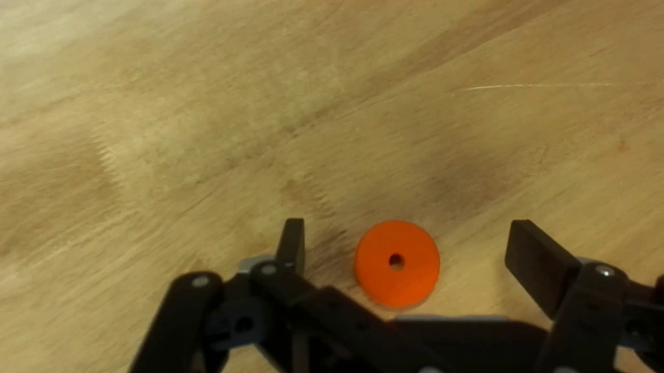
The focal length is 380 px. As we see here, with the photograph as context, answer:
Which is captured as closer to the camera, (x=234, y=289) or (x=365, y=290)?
(x=234, y=289)

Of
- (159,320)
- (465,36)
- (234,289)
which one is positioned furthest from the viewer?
(465,36)

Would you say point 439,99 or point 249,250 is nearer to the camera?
point 249,250

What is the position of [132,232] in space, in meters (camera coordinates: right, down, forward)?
(-0.091, 0.021, 0.174)

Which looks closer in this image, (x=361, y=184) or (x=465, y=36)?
(x=361, y=184)

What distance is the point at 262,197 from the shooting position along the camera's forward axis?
18.1 cm

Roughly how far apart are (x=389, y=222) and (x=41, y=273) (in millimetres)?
155

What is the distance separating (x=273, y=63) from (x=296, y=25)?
1.02 inches

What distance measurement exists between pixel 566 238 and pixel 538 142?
0.05 metres

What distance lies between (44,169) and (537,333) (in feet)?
0.69

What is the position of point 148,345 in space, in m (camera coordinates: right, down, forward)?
(-0.040, 0.035, 0.084)

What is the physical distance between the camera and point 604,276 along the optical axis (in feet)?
0.36

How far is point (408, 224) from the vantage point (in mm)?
170

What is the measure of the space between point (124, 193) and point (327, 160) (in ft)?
0.32

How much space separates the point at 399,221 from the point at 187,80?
0.421 ft

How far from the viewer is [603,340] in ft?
0.26

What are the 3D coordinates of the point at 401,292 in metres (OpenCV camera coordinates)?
(0.030, 0.046, 0.163)

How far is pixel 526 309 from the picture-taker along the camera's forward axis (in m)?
0.17

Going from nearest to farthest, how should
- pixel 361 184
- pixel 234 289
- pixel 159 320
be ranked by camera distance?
pixel 159 320, pixel 234 289, pixel 361 184

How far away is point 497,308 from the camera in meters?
0.17

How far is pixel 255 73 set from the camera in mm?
198

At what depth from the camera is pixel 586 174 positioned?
0.625 feet

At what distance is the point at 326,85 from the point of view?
0.20m
